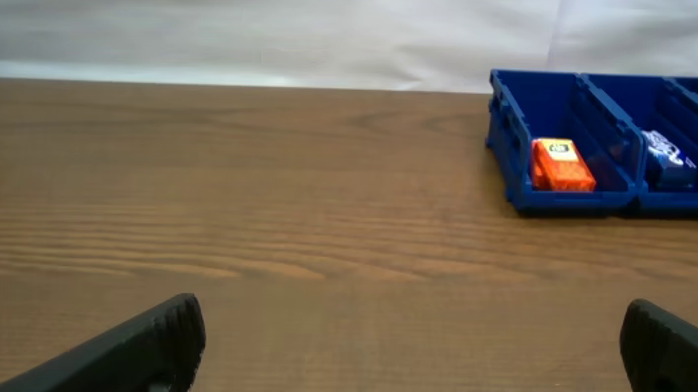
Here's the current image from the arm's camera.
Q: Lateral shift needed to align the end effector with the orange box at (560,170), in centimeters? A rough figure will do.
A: Right 12 cm.
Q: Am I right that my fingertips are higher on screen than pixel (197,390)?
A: Yes.
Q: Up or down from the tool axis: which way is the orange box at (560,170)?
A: Down.
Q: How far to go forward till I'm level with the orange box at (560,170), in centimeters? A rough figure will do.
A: 27 cm.
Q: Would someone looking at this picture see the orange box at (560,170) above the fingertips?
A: Yes.
